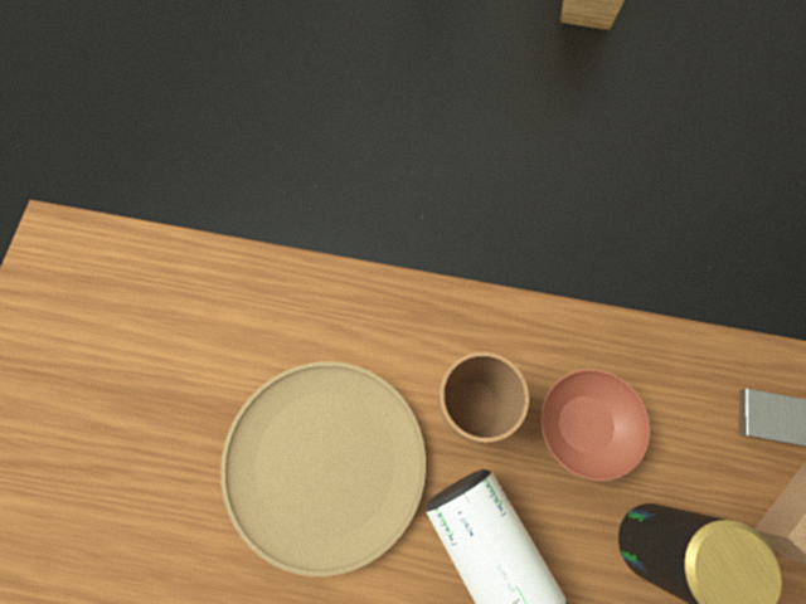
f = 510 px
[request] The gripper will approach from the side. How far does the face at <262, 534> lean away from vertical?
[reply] 69°.
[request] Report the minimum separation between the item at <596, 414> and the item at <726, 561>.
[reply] 3 cm.
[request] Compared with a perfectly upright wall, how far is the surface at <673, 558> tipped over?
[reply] 0°.
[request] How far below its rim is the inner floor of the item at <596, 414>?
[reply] 2 cm.
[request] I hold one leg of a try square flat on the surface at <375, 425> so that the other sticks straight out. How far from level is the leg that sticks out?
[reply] 90°.
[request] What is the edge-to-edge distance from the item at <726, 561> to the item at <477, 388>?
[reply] 13 cm.
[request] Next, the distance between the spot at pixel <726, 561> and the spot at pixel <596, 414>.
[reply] 16 cm.
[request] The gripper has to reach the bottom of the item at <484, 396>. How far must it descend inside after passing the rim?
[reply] 9 cm.
